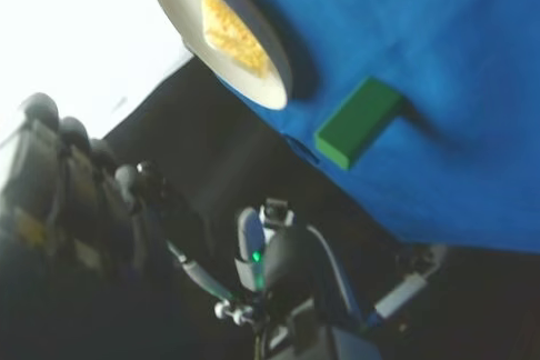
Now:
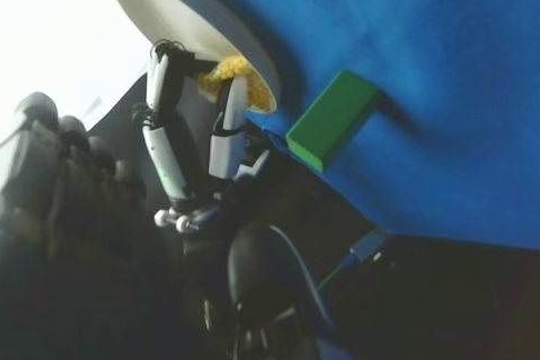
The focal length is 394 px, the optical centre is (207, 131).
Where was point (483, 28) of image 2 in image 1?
[499, 42]
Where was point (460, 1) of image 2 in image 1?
[478, 19]
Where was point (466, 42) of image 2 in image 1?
[482, 55]
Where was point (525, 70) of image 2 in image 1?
[535, 81]
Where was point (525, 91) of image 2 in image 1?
[535, 100]
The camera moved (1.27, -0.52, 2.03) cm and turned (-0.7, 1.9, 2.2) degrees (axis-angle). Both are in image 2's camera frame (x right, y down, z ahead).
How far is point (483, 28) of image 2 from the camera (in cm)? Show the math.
Same point in image 1: (499, 42)
Lens distortion: too large to triangulate
Estimated depth ≈ 12.7 cm
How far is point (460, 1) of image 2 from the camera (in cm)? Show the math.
Same point in image 1: (478, 19)
Lens distortion: too large to triangulate
Estimated depth ≈ 12.5 cm
